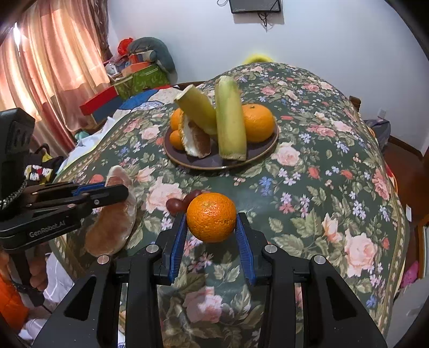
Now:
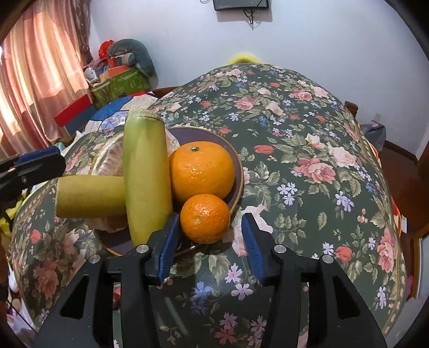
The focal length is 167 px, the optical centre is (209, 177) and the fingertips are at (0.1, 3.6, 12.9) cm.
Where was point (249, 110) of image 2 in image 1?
[272, 95]
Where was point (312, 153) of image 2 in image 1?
[319, 122]
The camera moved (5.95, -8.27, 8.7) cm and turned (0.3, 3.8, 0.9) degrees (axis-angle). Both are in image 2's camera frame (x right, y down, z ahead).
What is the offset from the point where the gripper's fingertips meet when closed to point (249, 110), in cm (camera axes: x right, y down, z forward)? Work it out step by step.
Same point in image 1: (272, 95)
Lens distortion: too large to triangulate
Depth by eye: about 30.2 cm
Right of the camera: about 7.8 cm
Down from the camera: about -13.2 cm
From the fingertips = (right, down, depth) - fingertips = (7.8, -13.2, 30.2) - (0.1, 3.6, 12.9) = (7.7, -16.8, 17.3) cm
Between the fingers? no
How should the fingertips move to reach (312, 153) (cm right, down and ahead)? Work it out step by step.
Same point in image 1: (319, 122)
Lens distortion: too large to triangulate
Depth by eye: about 20.8 cm
Right of the camera: about 15.0 cm
Down from the camera: about -3.5 cm
From the fingertips = (right, down, depth) - fingertips = (15.0, -3.5, 20.8) - (0.1, 3.6, 12.9) = (14.9, -7.1, 7.9) cm
Between the fingers? no
